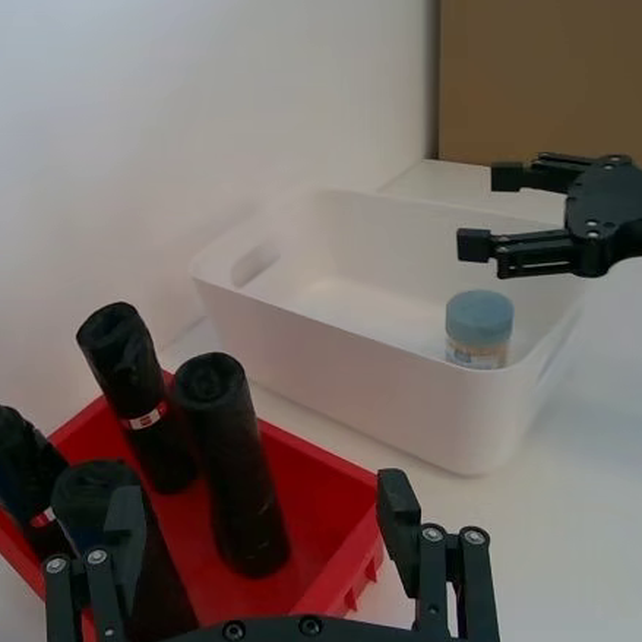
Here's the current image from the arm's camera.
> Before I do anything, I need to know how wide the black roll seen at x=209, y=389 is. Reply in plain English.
The real width of the black roll seen at x=209, y=389 is roughly 1.5 inches.
